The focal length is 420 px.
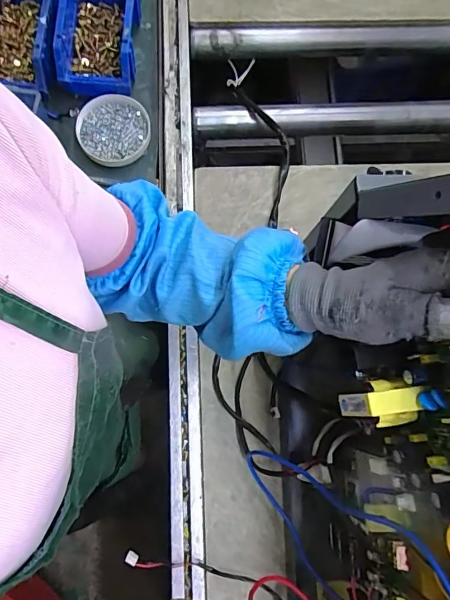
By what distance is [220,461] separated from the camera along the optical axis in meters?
0.551

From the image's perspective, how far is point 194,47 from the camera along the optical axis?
2.321 feet

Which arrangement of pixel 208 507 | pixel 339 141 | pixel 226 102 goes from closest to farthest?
pixel 208 507
pixel 226 102
pixel 339 141

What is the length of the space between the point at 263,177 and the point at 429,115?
1.006 ft

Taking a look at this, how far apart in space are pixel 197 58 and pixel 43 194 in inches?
23.26

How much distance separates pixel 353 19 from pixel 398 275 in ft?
2.094

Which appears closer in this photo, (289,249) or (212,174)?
(289,249)

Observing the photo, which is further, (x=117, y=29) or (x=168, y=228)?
(x=117, y=29)

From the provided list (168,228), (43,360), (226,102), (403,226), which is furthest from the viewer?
(226,102)

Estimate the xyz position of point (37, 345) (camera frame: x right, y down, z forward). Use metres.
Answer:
(-0.110, 0.026, 0.240)

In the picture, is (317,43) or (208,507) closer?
(208,507)

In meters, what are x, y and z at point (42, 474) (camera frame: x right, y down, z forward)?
(-0.112, 0.107, 0.252)

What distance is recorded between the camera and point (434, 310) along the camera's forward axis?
0.858ft

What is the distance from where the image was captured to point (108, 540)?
3.743ft

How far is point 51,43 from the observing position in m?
0.546

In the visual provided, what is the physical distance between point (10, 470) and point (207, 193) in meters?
0.480

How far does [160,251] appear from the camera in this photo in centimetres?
34.6

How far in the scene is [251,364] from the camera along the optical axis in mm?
571

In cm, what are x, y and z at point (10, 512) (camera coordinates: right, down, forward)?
(-12.4, 12.3, 23.7)

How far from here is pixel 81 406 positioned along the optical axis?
26.8cm

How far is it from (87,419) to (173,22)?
664mm

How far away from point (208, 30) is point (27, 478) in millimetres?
708

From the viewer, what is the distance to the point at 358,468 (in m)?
0.510
